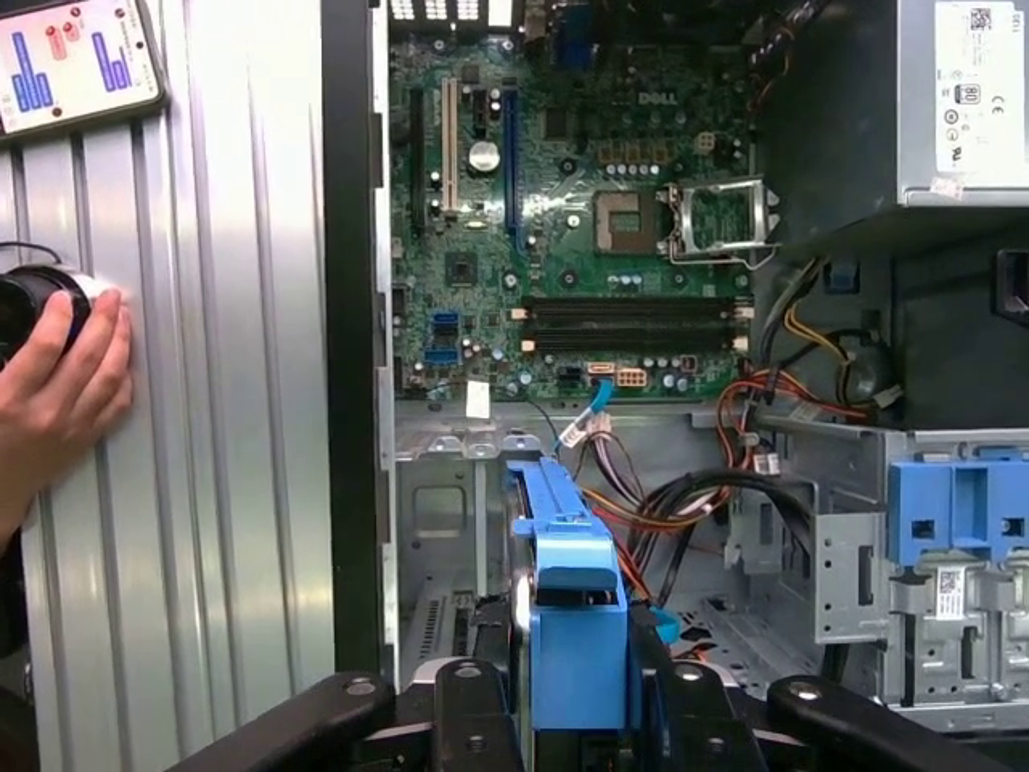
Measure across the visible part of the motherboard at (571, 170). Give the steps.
True span ≈ 23.1 cm
Endpoints: (571, 45), (571, 396)
Span in pixels = 396 − 45 = 351 px
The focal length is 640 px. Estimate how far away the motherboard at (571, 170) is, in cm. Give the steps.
Distance = focal length × true span ÷ span in pixels = 640 × 23.1 ÷ 351 = 42.1 cm
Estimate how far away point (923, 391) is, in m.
0.42
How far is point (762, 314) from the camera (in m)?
0.45
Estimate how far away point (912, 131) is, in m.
0.29
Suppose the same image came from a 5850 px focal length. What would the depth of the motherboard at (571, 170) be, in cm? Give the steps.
Distance = focal length × true span ÷ span in pixels = 5850 × 23.1 ÷ 351 = 385.0 cm
